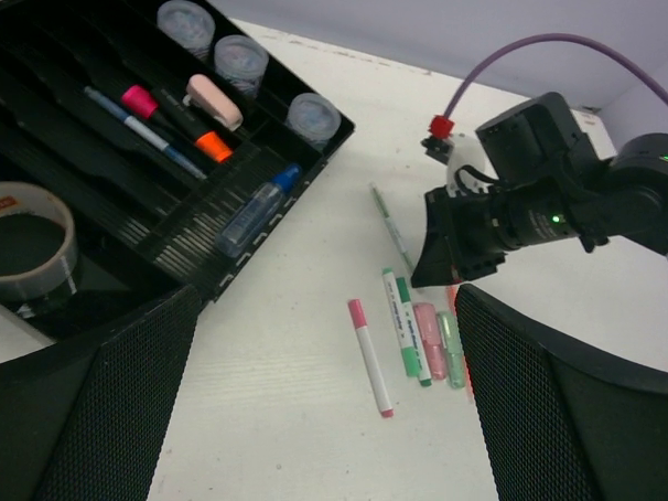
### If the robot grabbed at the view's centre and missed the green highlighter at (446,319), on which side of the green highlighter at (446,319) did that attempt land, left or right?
left

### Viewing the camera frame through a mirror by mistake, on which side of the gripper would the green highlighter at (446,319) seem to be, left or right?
left

